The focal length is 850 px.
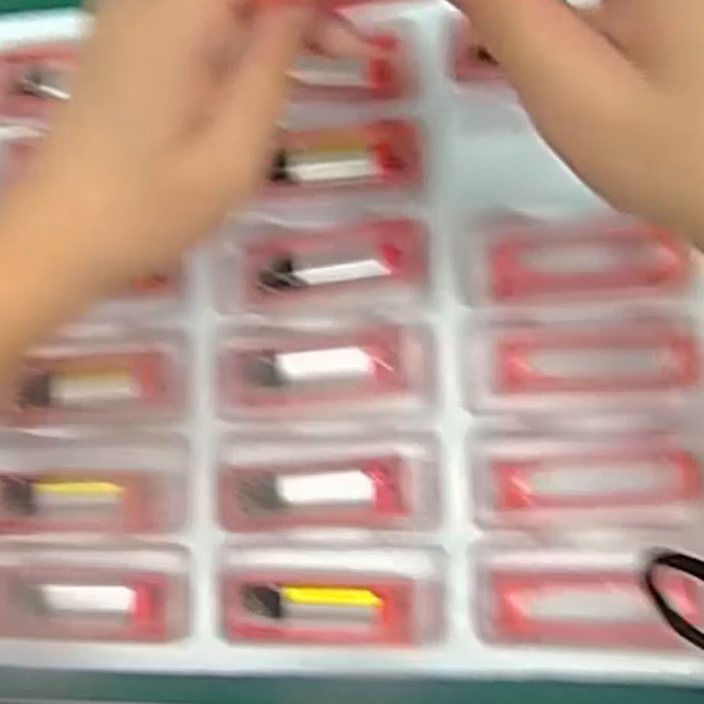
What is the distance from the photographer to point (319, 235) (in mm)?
399

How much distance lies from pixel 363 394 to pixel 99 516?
0.134 meters

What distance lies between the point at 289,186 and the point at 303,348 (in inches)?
3.13

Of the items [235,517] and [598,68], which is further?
[235,517]

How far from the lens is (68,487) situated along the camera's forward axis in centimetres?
37.3

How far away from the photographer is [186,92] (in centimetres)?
24.5

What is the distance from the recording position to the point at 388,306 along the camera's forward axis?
0.400 metres

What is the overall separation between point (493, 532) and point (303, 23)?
224 millimetres

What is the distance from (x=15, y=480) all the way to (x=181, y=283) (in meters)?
0.119

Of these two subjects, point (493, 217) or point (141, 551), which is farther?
point (493, 217)

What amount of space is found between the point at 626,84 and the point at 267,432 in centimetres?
21.1

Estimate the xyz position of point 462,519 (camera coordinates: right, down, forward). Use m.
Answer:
(0.045, 0.073, 0.379)

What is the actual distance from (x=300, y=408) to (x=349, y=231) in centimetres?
8.5

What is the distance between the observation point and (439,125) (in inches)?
15.93

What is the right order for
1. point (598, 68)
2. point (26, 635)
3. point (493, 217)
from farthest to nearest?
1. point (493, 217)
2. point (26, 635)
3. point (598, 68)

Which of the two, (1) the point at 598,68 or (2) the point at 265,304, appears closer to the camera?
(1) the point at 598,68

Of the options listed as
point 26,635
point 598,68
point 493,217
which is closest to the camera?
point 598,68

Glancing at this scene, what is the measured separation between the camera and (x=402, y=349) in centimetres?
39.7

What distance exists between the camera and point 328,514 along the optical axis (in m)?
0.374

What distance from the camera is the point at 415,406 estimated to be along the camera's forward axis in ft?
1.281

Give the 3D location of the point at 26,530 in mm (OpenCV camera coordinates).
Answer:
(-150, 83, 368)

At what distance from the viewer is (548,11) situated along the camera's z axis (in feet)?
0.821

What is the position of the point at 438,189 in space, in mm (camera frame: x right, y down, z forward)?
(37, -74, 408)
